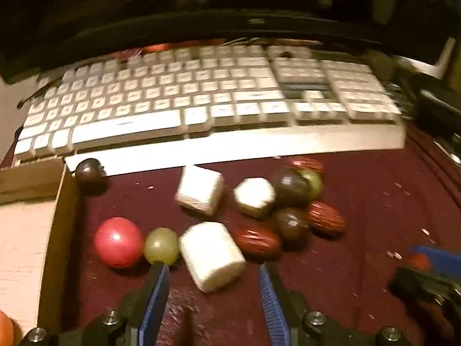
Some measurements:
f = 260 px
i need the depth for the green grape seen at x=161, y=245 Answer: 6.0 inches
Estimate the distance from the camera to the white chunk seen at x=211, y=256. Answer: 5.4 inches
is there a red ball fruit here
Reply YES or NO. Answer: YES
